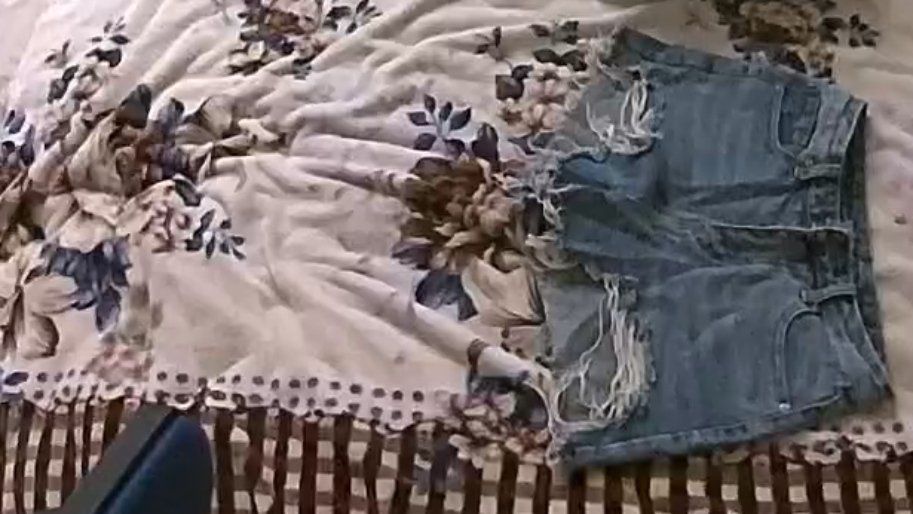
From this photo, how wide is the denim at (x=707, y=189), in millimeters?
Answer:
307 mm
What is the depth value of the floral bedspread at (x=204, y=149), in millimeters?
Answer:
931 mm
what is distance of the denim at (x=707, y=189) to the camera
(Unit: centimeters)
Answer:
89.9 cm
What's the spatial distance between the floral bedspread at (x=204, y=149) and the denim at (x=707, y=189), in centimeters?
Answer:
53.7 cm
